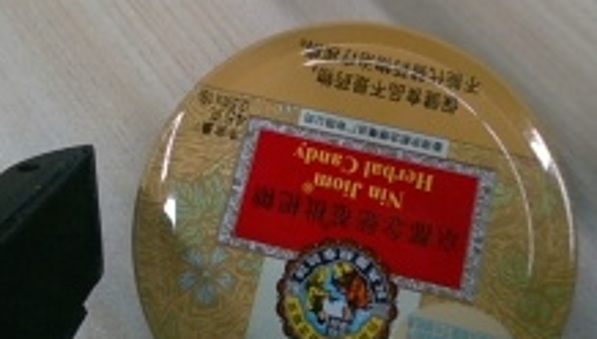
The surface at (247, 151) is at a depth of 9.7 centimetres.
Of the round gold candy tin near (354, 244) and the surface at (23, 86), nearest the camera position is the round gold candy tin near (354, 244).
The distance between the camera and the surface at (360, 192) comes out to 9.6 centimetres.
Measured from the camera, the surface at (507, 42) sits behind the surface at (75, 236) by 4.3 centimetres.
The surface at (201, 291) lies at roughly 9.4 centimetres from the camera.
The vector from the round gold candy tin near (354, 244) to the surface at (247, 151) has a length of 2.3 centimetres.
